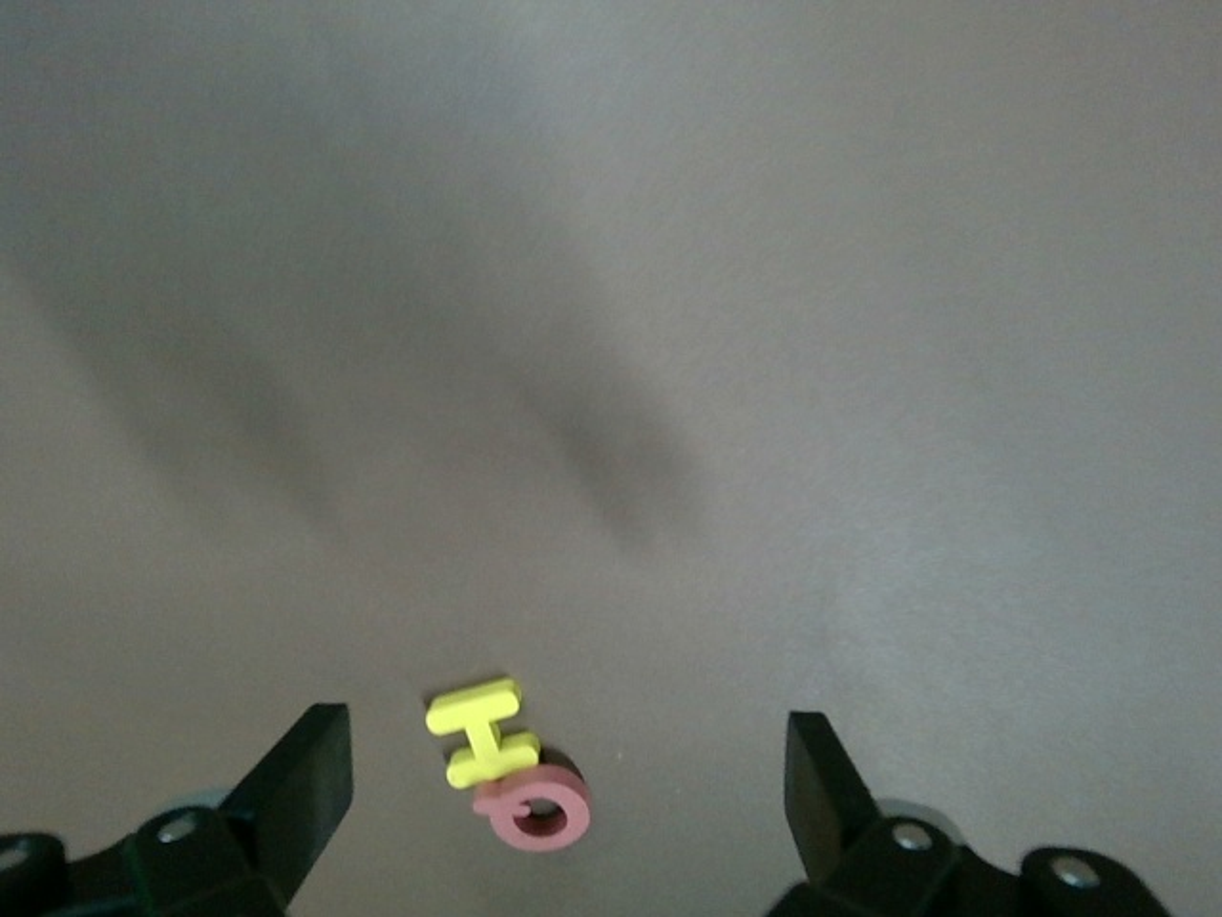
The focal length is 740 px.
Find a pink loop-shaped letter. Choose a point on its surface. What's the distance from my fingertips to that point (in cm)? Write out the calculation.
Where the fingertips would meet: at (570, 746), depth ~ 16.4 cm
Pink loop-shaped letter: at (503, 801), depth ~ 23.7 cm
Ahead = object depth - fingertip depth = 23.7 - 16.4 = 7.3 cm
Right of the fingertips ~ -2.6 cm
Down from the fingertips ~ 4.5 cm
Distance = sqrt(ahead**2 + right**2 + down**2) = sqrt(7.3**2 + (-2.6)**2 + 4.5**2) = 9.0 cm
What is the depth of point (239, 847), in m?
0.101
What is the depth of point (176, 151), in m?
0.220
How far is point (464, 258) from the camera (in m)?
0.224
